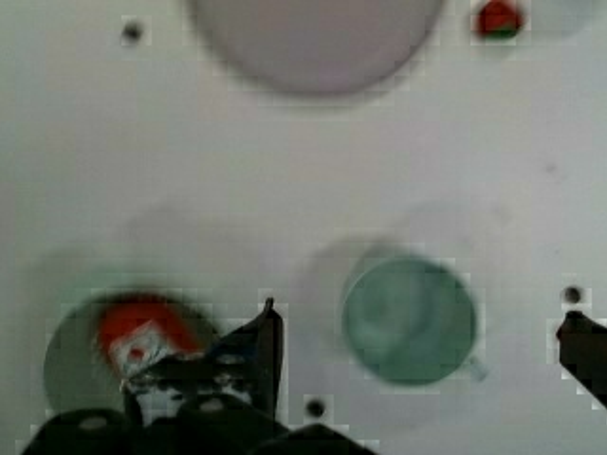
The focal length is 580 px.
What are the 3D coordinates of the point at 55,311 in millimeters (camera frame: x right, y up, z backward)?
(-232, -79, -553)

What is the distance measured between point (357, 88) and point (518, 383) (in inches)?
12.43

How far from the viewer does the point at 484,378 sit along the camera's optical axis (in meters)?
0.547

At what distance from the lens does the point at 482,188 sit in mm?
553

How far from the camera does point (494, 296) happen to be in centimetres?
55.0

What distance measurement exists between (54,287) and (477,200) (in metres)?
0.407

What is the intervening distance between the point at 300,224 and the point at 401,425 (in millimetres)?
209

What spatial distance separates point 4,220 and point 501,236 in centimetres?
46.8

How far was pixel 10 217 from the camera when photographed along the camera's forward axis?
554mm

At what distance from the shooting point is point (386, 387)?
547 mm

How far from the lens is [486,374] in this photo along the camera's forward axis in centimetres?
54.7

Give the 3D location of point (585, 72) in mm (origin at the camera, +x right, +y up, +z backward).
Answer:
(268, 147, -556)

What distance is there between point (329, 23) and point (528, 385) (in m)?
0.388

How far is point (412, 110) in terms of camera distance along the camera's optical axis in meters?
0.556

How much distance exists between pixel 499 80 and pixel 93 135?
1.277 feet

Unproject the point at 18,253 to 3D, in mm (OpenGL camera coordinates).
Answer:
(-269, -24, -554)

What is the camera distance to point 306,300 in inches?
21.66

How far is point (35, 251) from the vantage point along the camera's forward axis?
554mm
